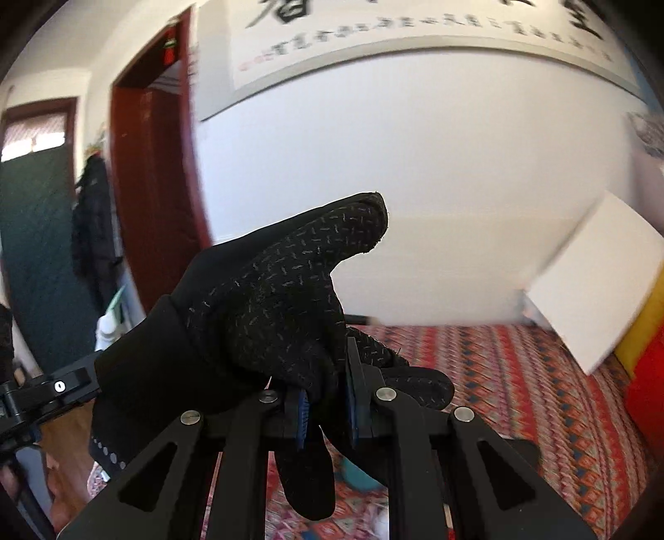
Operator: How far is point (172, 171) located from point (301, 221)? Measure in metres.
Robot: About 2.086 m
Operator: How far back from the lens is the patterned bedspread at (498, 374)? Measure in metres. Write "None" for anything that's not in the picture.
Robot: About 0.474 m
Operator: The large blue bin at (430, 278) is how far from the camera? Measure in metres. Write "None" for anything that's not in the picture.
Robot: None
